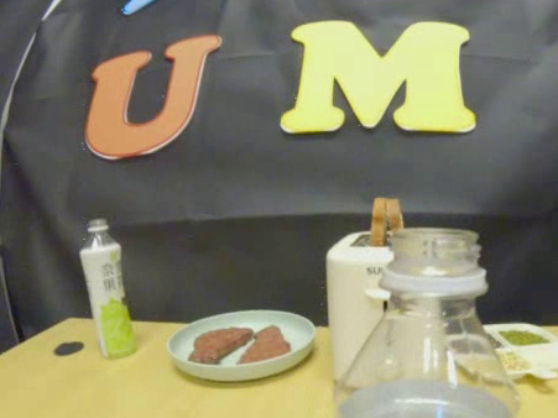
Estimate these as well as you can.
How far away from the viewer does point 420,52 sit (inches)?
approximately 26.0 inches

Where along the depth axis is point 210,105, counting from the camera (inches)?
approximately 29.0 inches

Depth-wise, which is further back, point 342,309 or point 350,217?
point 350,217

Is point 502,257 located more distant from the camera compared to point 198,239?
no

